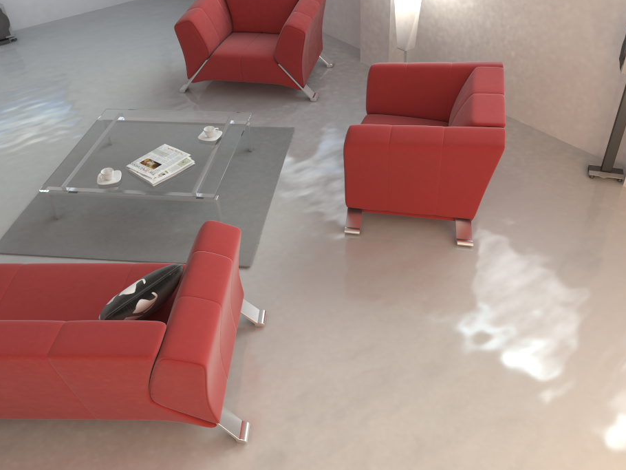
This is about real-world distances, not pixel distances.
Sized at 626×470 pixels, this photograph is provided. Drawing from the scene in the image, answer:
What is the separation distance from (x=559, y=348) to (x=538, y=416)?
0.45 meters

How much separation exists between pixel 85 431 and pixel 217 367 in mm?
753

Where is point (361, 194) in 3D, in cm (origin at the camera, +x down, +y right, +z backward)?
(-26, 31, -384)

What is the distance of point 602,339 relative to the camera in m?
3.17

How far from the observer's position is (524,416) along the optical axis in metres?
2.84

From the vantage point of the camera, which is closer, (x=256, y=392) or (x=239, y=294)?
(x=256, y=392)

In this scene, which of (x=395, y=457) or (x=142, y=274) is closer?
(x=395, y=457)

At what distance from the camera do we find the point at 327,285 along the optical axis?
141 inches

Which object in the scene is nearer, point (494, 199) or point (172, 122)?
point (494, 199)

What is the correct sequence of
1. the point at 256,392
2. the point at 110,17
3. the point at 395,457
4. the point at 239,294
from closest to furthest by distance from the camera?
the point at 395,457, the point at 256,392, the point at 239,294, the point at 110,17

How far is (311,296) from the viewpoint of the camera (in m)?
3.52

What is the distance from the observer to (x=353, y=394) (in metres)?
2.98

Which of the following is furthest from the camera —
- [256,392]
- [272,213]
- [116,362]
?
[272,213]

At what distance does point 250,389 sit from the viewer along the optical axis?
3035mm

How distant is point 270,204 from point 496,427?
83.4 inches

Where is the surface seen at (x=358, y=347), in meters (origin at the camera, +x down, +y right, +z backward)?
(0.59, 0.24, -3.21)

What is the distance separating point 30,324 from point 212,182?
1.72 meters

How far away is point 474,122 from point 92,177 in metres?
2.46

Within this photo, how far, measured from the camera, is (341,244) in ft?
12.7

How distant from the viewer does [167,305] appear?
298 cm

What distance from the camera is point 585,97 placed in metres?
4.37

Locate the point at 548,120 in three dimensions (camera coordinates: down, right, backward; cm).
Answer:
(-90, 184, -471)

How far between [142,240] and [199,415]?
1.62 m
